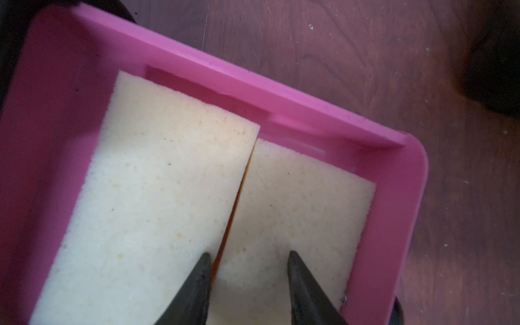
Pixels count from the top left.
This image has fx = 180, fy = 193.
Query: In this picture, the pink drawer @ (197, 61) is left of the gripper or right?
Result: Left.
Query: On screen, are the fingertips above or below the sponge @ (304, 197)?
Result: Below.
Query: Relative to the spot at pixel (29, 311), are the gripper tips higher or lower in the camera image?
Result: Higher.
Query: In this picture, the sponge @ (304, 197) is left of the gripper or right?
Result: Right.
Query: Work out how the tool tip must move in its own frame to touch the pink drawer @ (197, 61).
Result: Left: 24 mm / up: 88 mm / forward: 25 mm.
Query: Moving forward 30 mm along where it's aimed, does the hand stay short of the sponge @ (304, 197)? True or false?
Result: False.
